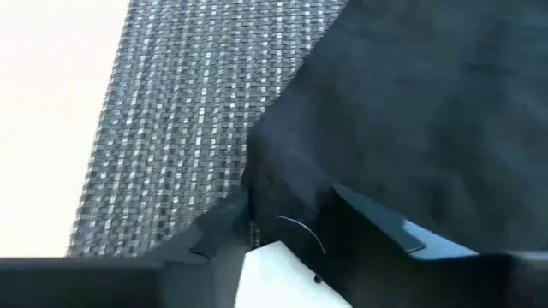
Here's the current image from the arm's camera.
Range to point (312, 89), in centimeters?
It's roughly 12.0 cm from the lens.
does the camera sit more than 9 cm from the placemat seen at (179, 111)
Yes.
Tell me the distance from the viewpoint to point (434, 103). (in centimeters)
About 11.4 cm from the camera.
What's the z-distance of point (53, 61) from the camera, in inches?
Looks like 5.4 in.
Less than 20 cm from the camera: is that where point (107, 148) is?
Yes.
